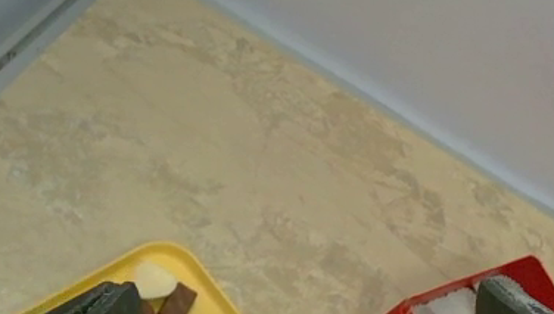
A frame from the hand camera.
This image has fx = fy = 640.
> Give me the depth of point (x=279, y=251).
589 millimeters
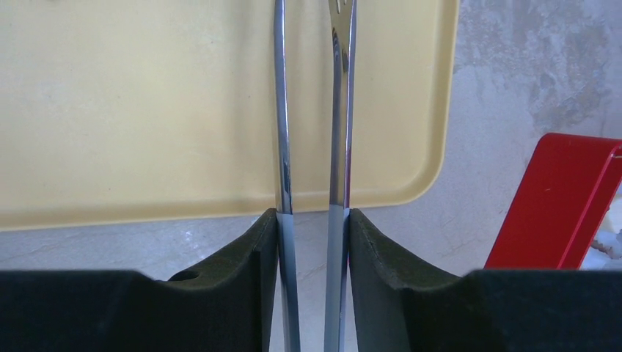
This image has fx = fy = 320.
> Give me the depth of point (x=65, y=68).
169 millimeters
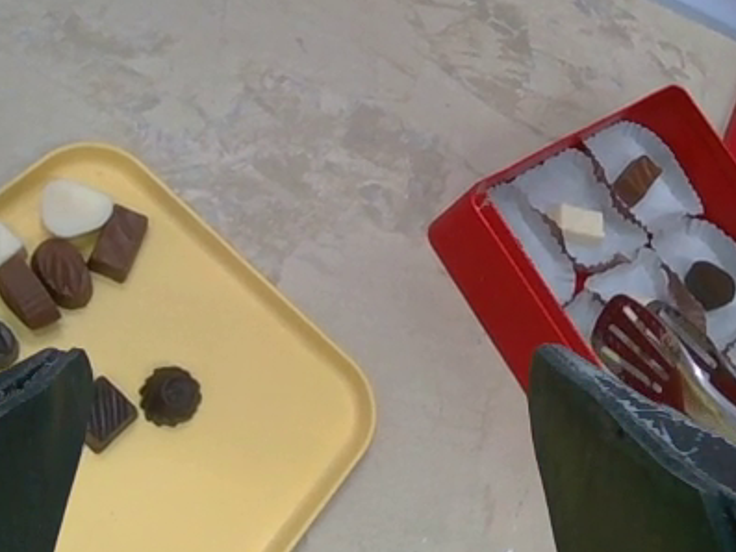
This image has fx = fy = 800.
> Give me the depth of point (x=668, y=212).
548 millimeters
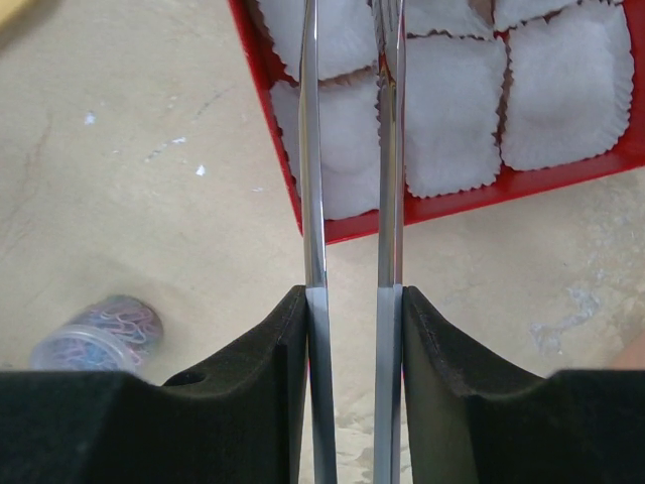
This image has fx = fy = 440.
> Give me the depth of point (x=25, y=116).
281 millimeters
